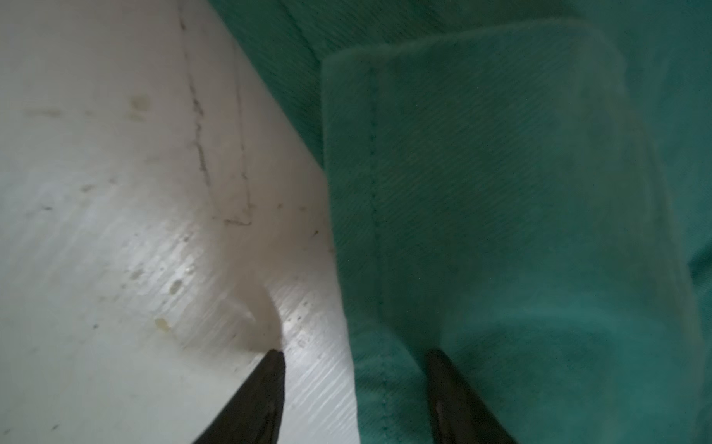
The distance from the camera to pixel (140, 352) comes out to 0.09 meters.
Pixel (111, 321) sits 0.08 meters from the camera.
Measured from the camera, pixel (213, 118) is 0.07 meters away.
The vector from pixel (140, 352) to pixel (429, 428) has a length of 0.11 meters.
